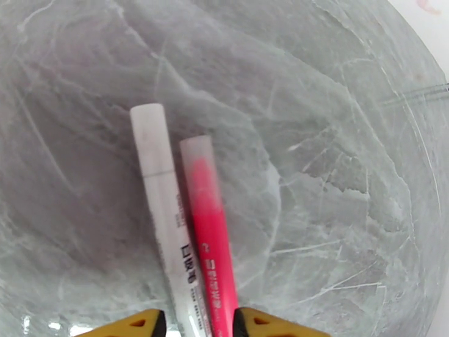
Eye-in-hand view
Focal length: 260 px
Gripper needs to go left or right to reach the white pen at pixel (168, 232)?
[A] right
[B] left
[B]

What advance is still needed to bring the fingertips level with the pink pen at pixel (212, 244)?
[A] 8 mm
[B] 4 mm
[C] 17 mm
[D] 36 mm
[D]

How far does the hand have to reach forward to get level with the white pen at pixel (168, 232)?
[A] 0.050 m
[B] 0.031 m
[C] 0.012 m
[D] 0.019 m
[B]

